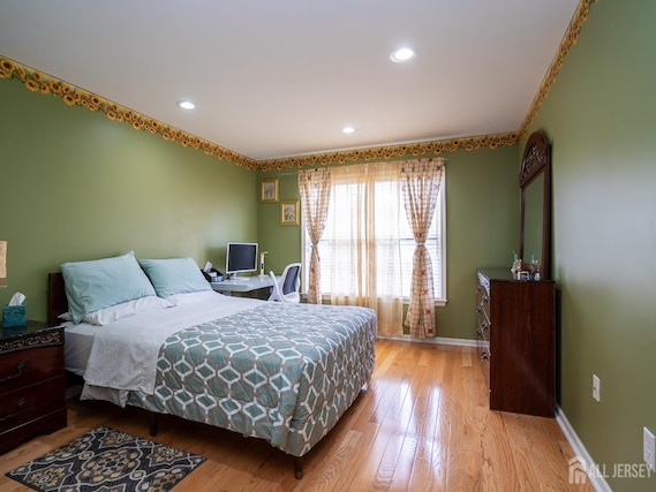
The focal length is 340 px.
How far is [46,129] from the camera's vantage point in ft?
8.39

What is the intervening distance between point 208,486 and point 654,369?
200 centimetres

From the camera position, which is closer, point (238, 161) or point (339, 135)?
point (339, 135)

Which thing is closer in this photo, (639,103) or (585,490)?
(639,103)

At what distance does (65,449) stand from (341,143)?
3856 mm

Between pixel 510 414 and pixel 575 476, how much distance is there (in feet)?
2.24

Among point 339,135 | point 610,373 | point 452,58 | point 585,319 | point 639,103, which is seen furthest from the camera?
point 339,135

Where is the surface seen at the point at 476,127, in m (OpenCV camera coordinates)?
(1.64, -1.31, 3.77)

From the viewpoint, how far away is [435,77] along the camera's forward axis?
264cm

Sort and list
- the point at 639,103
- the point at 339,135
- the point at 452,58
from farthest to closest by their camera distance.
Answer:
the point at 339,135, the point at 452,58, the point at 639,103

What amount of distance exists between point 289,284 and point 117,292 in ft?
6.50

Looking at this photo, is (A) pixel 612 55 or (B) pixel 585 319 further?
(B) pixel 585 319

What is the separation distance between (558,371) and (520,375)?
0.80ft

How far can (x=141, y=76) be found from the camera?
2568 mm

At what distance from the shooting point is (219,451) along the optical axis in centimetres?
200

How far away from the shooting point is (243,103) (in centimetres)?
305

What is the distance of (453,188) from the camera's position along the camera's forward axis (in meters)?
4.18

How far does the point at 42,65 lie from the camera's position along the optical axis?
240 cm

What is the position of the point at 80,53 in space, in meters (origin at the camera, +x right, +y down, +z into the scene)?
(-1.68, -1.30, 2.26)

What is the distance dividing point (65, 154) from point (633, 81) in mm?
3589

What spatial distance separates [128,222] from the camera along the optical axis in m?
3.18

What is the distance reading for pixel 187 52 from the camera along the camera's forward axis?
2261 millimetres

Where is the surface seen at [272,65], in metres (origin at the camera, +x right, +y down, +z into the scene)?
(-0.40, -1.30, 2.42)
